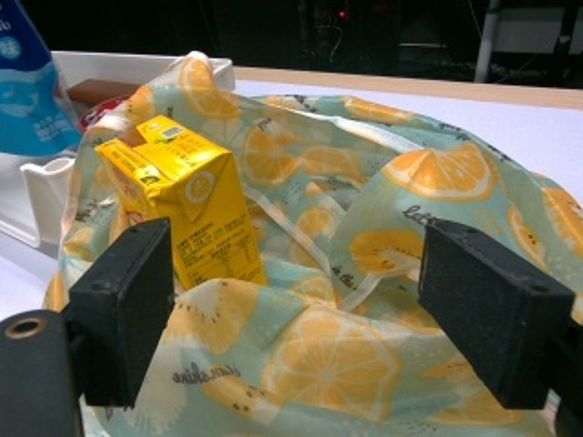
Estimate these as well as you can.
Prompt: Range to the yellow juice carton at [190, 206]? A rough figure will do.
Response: about 16 centimeters

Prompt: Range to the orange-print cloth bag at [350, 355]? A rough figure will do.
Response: about 13 centimeters

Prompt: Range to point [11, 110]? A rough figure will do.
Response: about 33 centimeters

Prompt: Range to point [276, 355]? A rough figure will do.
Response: about 14 centimeters

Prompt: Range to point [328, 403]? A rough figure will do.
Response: about 13 centimeters

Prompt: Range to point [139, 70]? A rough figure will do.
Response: about 40 centimeters

